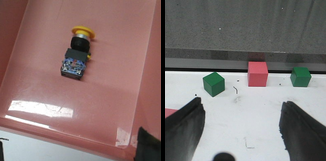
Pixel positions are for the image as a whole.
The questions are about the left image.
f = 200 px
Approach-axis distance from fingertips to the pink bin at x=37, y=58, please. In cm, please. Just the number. 24.0
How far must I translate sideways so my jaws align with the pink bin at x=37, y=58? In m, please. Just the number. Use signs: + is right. -0.050
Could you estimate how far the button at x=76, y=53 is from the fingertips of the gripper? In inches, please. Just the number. 8.5
